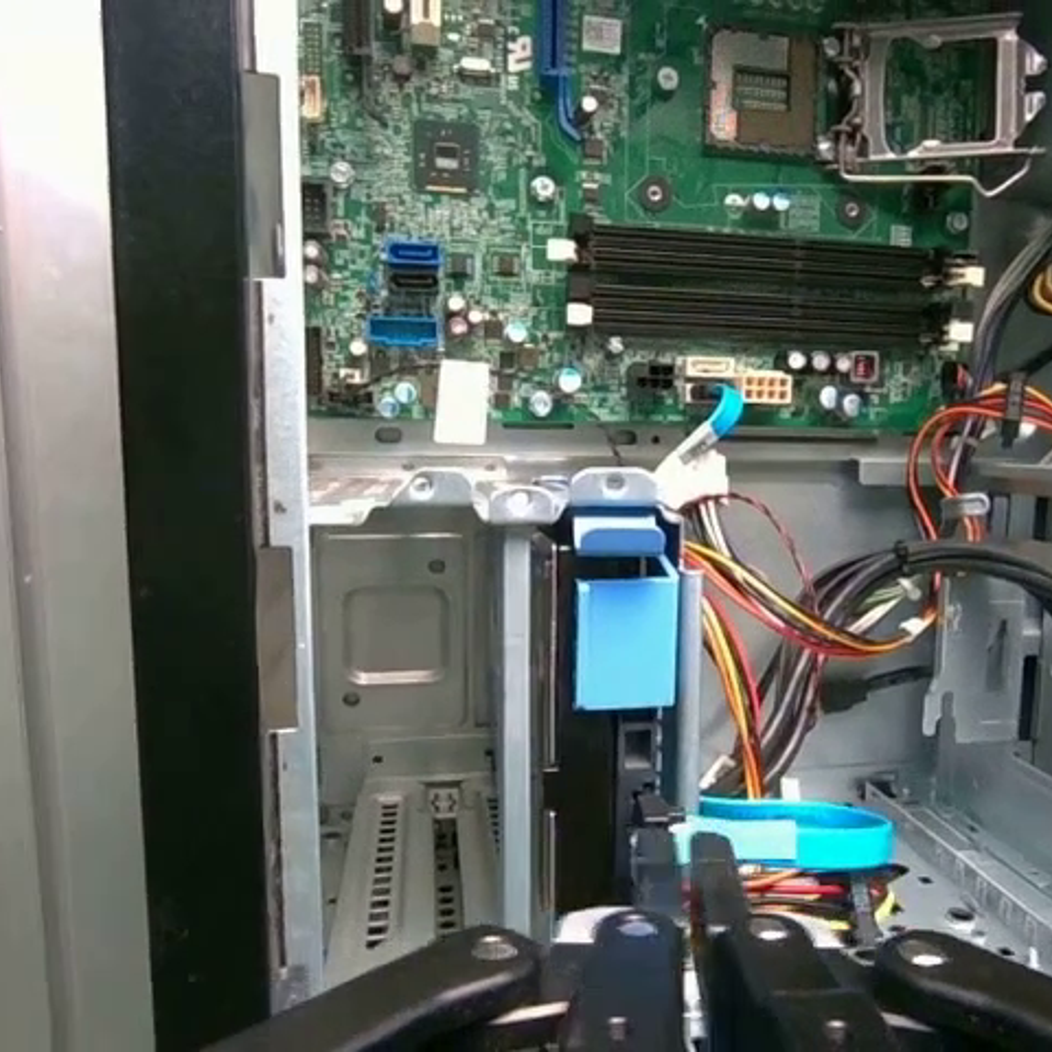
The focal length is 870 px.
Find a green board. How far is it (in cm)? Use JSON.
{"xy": [373, 110], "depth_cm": 27.1}
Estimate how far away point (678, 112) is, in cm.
30.0
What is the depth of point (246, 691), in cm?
14.2
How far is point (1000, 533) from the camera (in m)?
0.322
